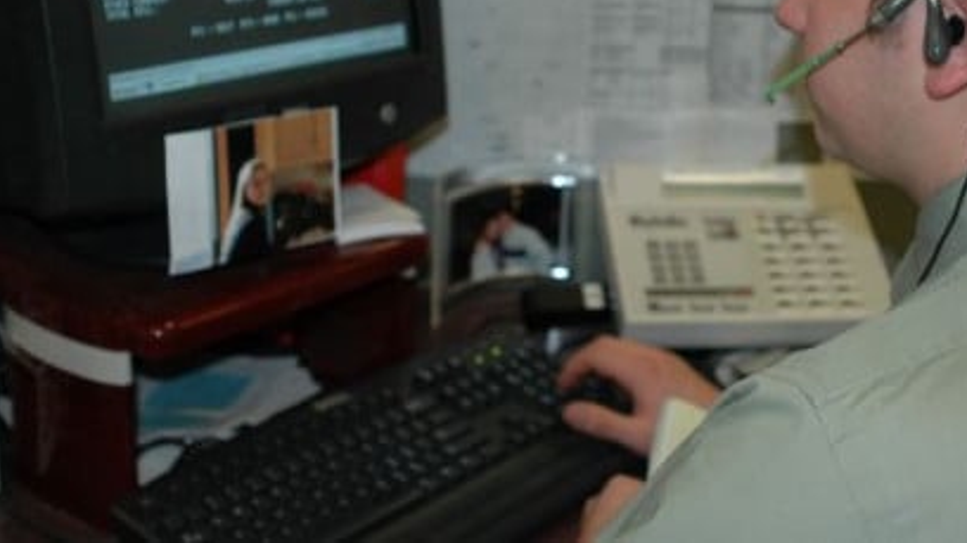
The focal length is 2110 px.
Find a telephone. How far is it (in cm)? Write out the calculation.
Location: (740, 254)
Opposite edges: (607, 247), (885, 266)
Size in pixels = sqrt((885 - 607)**2 + (266 - 247)**2) = 279 px
Real size ~ 19.8 cm
Distance from the camera = focal length * real size / size in pixels = 2110 * 19.8 / 279 = 149.7 cm
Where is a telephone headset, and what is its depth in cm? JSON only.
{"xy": [932, 41], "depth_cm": 106.3}
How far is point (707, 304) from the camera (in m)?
1.457
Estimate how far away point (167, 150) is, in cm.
124.7
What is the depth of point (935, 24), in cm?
105.8
